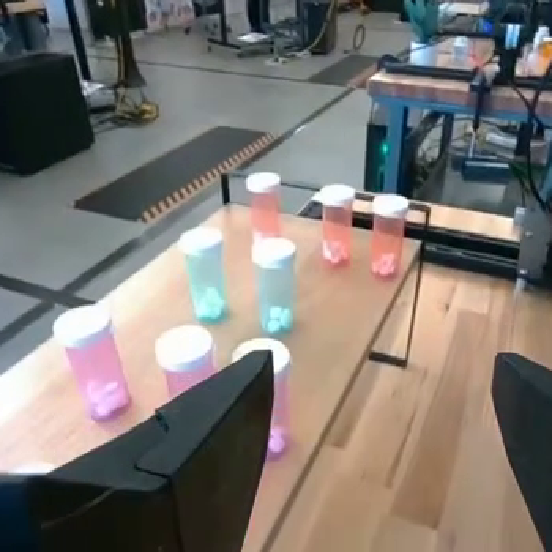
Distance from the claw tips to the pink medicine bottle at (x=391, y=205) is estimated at 28.1 centimetres.
